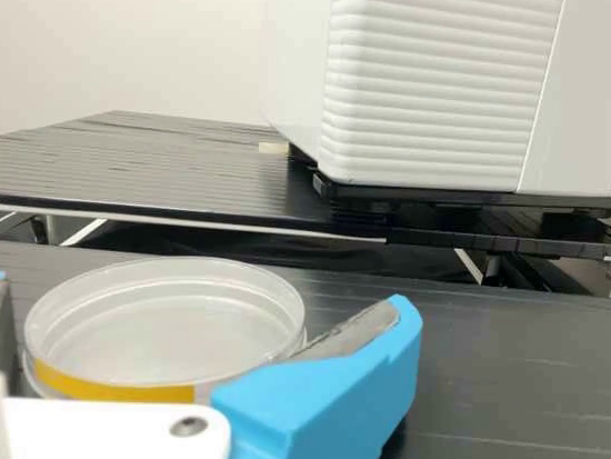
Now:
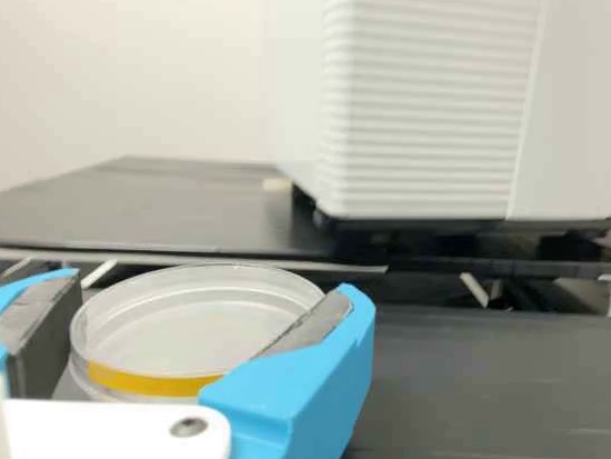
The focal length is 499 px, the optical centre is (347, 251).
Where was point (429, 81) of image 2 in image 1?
[444, 41]
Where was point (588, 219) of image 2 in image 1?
[598, 196]
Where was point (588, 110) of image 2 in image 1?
[608, 82]
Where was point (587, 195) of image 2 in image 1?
[599, 172]
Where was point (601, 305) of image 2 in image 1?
[602, 286]
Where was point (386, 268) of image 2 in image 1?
[384, 240]
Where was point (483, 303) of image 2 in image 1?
[478, 280]
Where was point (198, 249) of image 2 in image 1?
[190, 210]
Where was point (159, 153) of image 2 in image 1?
[152, 109]
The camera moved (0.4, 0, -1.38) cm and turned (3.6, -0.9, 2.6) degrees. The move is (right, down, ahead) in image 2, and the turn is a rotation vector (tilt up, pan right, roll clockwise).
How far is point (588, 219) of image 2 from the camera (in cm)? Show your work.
Match in image 1: (598, 196)
Lens distortion: small
Corrected for the turn = (598, 196) rotated by (-3.6, 0.9, -2.6) degrees = (604, 216)
Shift in x = 604 - 588 = 16 px
Pixels from centre = 604 - 347 = 257 px
Depth = (focal length * move right - pixels from centre * move ahead) / shift = (499 * 0.4 - 257 * (-1.38)) / 16 = (199.6 - (-354.66)) / 16 = 554.26 / 16 = 34.6 cm
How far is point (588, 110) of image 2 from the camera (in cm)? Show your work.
Match in image 1: (608, 82)
Lens distortion: small
Corrected for the turn = (608, 82) rotated by (-3.6, 0.9, -2.6) degrees = (606, 103)
Shift in x = 606 - 588 = 18 px
Pixels from centre = 606 - 347 = 259 px
Depth = (focal length * move right - pixels from centre * move ahead) / shift = (499 * 0.4 - 259 * (-1.38)) / 18 = (199.6 - (-357.42)) / 18 = 557.02 / 18 = 30.9 cm
